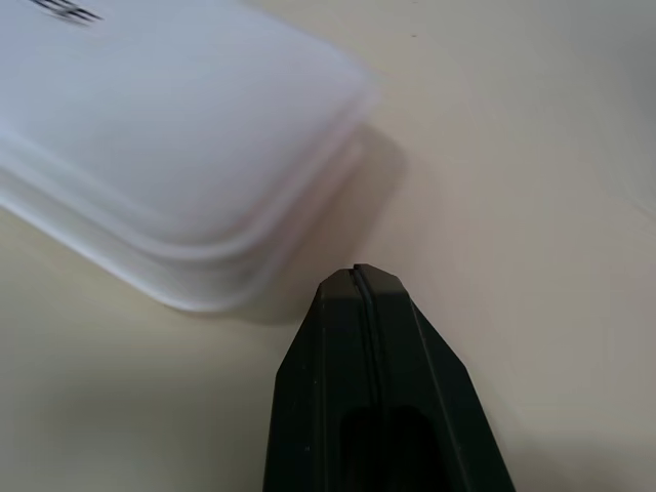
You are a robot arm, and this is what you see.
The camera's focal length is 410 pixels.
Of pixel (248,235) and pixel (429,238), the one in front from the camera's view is pixel (248,235).
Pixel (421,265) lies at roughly 10.9 cm from the camera.
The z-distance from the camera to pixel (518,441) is 8.6 cm.
